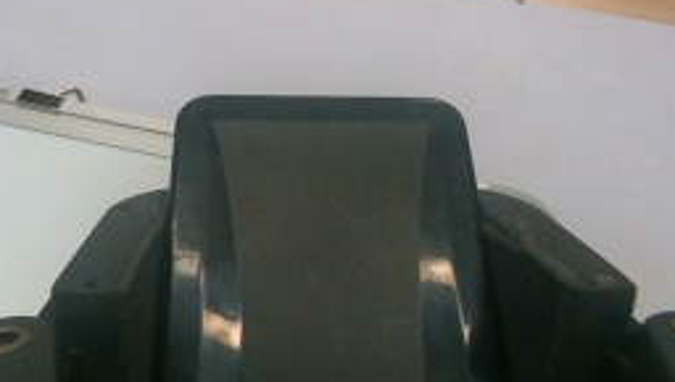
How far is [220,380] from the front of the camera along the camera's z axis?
6.8 centimetres

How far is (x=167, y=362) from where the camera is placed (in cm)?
7.0

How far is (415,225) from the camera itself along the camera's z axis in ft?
0.273

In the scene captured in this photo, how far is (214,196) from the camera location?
0.274 feet

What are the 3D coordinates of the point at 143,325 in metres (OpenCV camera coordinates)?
(-0.025, 0.017, 0.071)

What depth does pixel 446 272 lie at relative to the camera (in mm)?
80

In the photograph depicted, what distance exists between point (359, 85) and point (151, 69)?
0.093 metres

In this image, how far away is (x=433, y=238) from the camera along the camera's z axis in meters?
0.082

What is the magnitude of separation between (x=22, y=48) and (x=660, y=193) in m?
0.281

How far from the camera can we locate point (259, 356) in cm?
7.0

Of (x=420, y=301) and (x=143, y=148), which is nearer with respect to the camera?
(x=420, y=301)

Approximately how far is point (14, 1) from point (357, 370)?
0.938ft

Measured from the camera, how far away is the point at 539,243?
0.078 metres

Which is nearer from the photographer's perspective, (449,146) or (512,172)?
(449,146)

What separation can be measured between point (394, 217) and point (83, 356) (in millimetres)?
46

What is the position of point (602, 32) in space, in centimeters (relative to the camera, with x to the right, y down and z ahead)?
(12.9, -7.7, 30.5)

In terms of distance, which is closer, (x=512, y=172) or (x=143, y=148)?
(x=143, y=148)

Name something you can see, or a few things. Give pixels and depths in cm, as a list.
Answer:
- black eraser (317, 317): 7.4 cm
